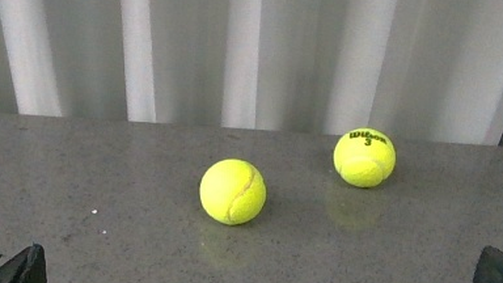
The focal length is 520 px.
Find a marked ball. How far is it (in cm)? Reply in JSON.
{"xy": [363, 153], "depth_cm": 58.7}
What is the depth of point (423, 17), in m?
0.64
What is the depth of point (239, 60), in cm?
66.8
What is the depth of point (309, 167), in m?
0.65
